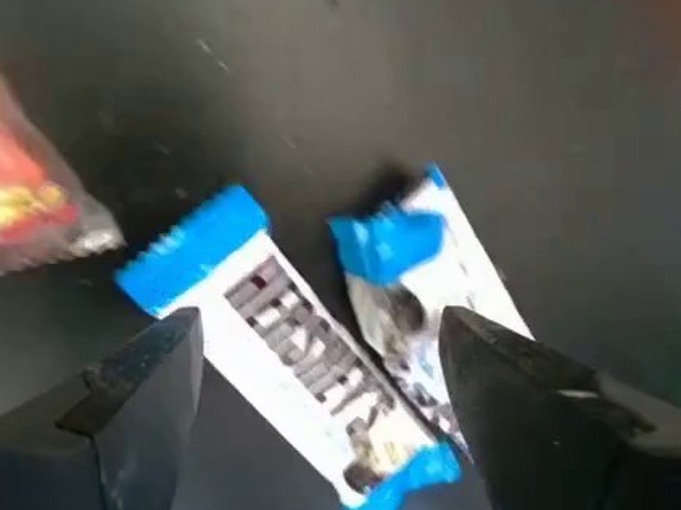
Prompt: What's the camera depth reading for point (615, 237)? Use millimetres. No need to be exact. Leave out the unit.
Response: 150

Prompt: What's the camera depth reading for point (462, 470)? Use millimetres. No need to be exact. Leave out the unit.
Response: 155

Prompt: What's the camera depth reading for point (438, 261)? Use millimetres. No need to be exact. Leave out the unit.
Response: 127

